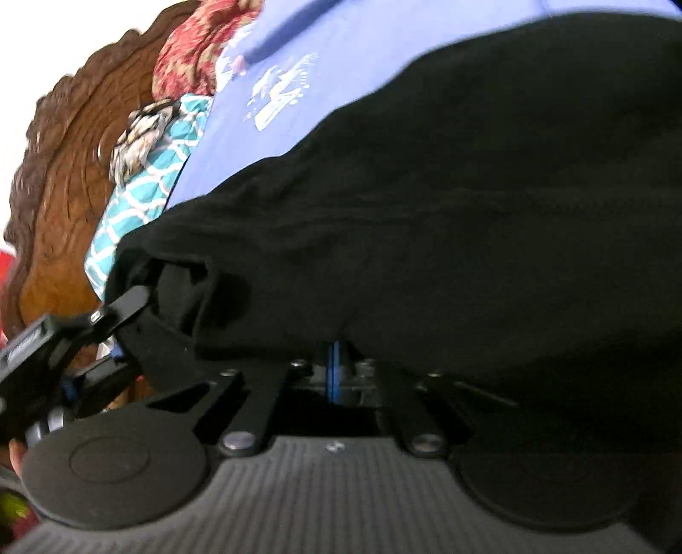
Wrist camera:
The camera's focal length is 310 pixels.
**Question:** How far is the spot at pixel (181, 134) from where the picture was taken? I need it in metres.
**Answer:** 0.699 m

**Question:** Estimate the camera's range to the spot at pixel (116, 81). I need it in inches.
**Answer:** 32.8 in

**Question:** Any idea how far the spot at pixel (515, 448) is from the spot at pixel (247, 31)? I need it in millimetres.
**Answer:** 848 mm

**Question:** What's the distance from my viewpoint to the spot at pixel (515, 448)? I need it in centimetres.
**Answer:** 4.8 cm

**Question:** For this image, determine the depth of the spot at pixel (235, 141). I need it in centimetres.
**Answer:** 40.7 cm

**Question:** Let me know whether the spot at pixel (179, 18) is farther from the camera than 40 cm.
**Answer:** yes

